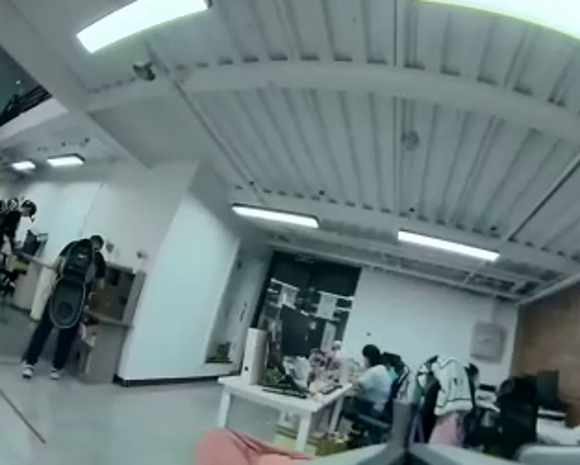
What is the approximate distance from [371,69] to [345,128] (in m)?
0.704

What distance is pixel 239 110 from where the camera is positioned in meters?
2.686

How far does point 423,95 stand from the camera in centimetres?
158.4

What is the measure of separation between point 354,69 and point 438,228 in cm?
213.5

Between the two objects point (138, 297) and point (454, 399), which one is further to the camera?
point (138, 297)

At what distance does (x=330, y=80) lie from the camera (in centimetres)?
182.6

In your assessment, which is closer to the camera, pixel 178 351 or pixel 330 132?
pixel 330 132

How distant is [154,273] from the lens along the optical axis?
3291mm

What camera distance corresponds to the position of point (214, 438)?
483 millimetres

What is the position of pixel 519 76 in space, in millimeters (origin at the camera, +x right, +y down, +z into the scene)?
(1239, -1047, 1288)

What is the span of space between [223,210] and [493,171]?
11.233 feet

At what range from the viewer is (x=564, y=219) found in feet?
6.456

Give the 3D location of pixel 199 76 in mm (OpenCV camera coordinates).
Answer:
(-768, -1248, 2334)

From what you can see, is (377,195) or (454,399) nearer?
(454,399)

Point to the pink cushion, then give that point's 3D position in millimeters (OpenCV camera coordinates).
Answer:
(243, 460), at (-129, 445, 473)

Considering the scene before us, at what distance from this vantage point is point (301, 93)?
224.9 centimetres

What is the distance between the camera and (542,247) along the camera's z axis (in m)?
2.508

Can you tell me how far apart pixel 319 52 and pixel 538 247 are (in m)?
3.125
